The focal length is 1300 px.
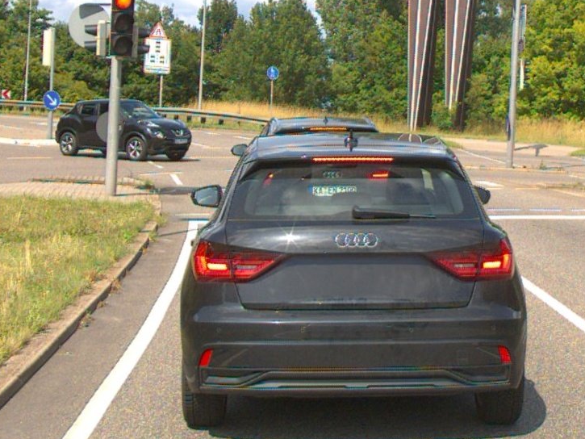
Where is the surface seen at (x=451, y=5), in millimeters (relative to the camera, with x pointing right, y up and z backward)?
(7851, 10080, -63593)

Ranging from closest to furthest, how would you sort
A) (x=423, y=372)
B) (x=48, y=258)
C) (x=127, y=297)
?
(x=423, y=372) → (x=127, y=297) → (x=48, y=258)

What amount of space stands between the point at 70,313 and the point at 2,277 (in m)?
1.30

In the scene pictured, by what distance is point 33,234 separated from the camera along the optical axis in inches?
577

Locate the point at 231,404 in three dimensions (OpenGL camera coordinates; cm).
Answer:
(-27, -80, -606)

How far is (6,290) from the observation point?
10.1 meters

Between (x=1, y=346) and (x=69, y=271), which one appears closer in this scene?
(x=1, y=346)

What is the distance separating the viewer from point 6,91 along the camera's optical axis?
253ft

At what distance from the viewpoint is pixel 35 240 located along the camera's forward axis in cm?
1379

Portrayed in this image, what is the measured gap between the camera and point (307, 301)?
605 centimetres

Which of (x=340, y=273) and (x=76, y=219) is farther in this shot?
(x=76, y=219)

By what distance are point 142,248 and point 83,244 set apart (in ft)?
4.29

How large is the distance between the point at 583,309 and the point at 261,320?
15.9 feet

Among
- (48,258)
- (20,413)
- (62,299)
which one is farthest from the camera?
(48,258)

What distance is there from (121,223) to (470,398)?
396 inches

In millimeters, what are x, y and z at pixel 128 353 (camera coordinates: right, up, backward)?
(-1048, -820, -8554)

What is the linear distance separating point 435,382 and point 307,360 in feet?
1.95

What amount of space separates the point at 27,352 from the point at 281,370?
8.60 ft

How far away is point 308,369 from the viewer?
6149mm

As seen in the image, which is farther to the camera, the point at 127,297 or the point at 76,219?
the point at 76,219

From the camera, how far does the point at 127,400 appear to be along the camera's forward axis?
23.8 feet

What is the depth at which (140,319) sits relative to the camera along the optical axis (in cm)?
1001

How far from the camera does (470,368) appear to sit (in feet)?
19.8
